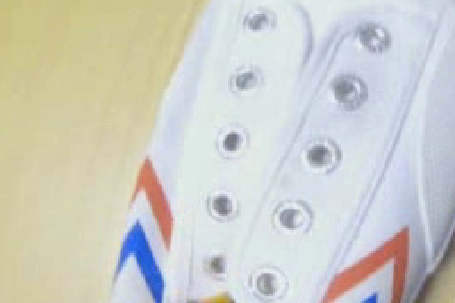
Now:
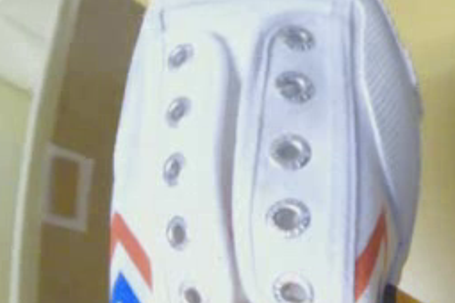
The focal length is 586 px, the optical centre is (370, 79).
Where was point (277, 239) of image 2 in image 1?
moved
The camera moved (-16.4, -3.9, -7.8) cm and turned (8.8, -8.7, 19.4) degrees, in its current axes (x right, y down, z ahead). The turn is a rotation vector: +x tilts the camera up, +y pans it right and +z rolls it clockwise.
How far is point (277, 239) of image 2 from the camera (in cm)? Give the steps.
Match in image 1: it moved, so can't triangulate
Depth by eye: about 12.0 cm
